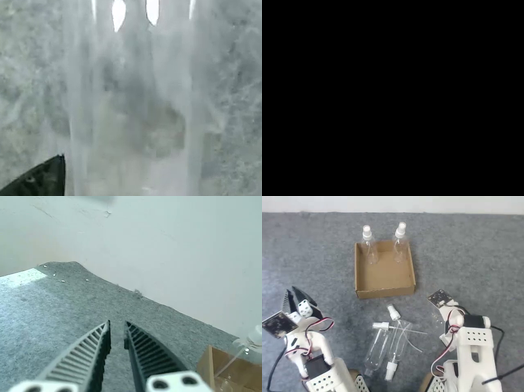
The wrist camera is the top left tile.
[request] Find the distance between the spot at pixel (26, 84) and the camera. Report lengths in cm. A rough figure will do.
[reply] I'd say 15cm.
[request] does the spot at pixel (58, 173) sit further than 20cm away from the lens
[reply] No.
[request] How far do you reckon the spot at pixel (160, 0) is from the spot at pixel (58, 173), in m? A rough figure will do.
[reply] Estimated: 0.07m.
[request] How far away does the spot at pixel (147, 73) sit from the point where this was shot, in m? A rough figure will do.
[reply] I'd estimate 0.15m.
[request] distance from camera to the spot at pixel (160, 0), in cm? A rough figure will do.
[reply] 14cm.
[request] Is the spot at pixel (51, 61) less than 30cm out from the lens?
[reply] Yes.
